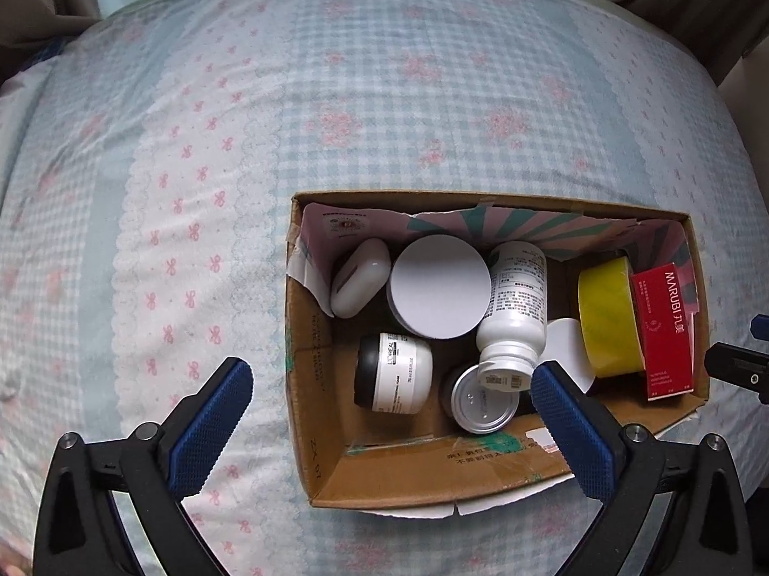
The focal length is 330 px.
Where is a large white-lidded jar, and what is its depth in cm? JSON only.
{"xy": [439, 285], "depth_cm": 21.4}
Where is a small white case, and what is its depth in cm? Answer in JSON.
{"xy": [361, 283], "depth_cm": 22.0}
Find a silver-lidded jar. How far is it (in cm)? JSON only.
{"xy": [482, 404], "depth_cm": 21.6}
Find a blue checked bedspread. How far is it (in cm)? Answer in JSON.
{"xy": [338, 99], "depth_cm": 30.1}
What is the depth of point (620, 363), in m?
0.203
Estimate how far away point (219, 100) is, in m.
0.294
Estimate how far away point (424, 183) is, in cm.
28.7
